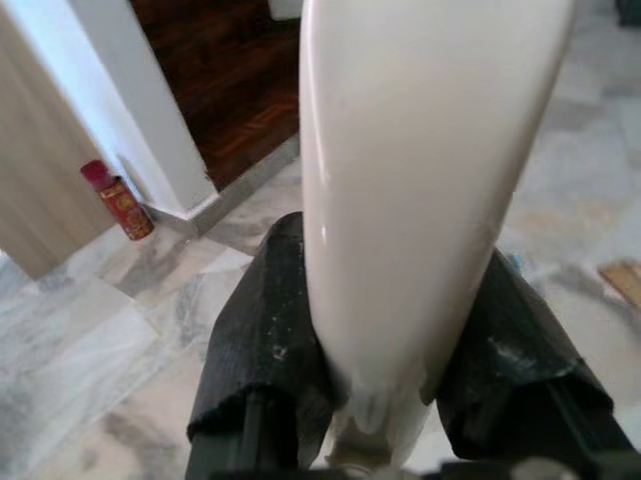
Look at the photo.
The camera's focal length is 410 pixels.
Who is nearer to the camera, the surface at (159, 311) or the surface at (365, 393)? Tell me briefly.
The surface at (365, 393) sits closer.
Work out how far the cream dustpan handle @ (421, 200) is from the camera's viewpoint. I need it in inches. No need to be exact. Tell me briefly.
The cream dustpan handle @ (421, 200) sits about 3 in away.
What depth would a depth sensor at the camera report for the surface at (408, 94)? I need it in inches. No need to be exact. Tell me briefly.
Maybe 3 in.
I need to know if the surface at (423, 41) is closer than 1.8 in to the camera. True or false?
False
